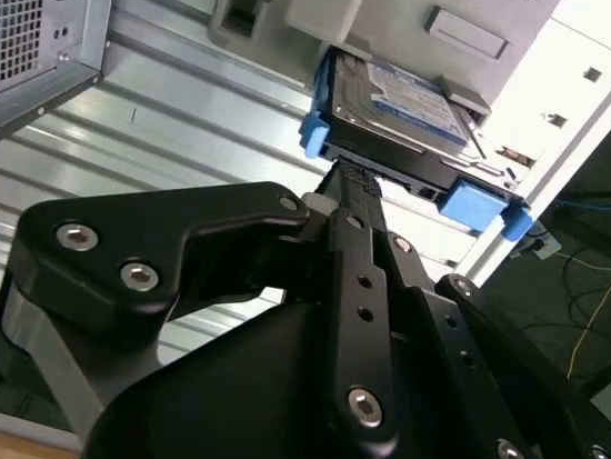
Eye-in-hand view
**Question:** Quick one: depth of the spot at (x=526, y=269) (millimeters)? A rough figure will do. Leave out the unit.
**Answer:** 1425

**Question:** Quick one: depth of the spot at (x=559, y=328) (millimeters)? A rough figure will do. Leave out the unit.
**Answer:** 1559

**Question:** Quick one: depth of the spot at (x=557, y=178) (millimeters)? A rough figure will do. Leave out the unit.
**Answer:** 364

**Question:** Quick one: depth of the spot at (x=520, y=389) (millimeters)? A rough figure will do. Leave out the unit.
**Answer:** 100

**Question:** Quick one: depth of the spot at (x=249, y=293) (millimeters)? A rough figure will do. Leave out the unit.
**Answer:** 113

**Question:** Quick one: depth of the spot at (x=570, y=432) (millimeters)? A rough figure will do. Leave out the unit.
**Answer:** 86

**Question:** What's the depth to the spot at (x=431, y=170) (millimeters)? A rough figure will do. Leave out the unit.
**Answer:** 202

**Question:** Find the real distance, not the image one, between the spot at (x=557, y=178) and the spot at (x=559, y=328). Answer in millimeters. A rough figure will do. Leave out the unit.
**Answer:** 1443

